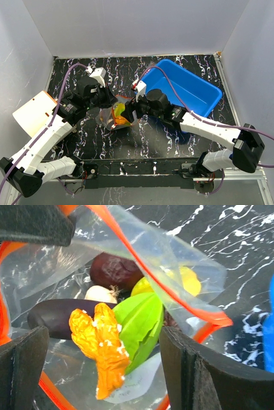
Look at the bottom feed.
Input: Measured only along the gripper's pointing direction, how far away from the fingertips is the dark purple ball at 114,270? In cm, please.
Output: About 15.2 centimetres.
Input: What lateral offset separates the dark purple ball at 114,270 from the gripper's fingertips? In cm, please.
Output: 0.9 centimetres to the right.
